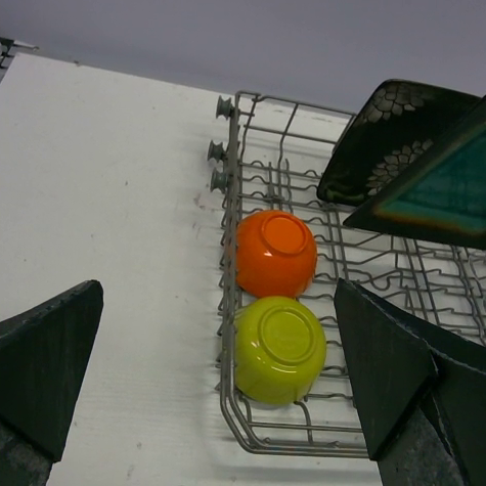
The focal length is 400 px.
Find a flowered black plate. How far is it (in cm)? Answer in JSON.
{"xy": [404, 117], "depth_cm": 46.0}
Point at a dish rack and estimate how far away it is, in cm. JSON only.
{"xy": [276, 153], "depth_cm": 61.2}
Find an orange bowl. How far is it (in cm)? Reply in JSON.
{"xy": [276, 246], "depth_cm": 44.3}
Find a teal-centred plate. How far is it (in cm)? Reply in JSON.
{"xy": [481, 188], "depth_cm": 37.9}
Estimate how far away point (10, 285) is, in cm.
41.9
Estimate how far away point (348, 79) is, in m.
0.668
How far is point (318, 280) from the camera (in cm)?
50.2
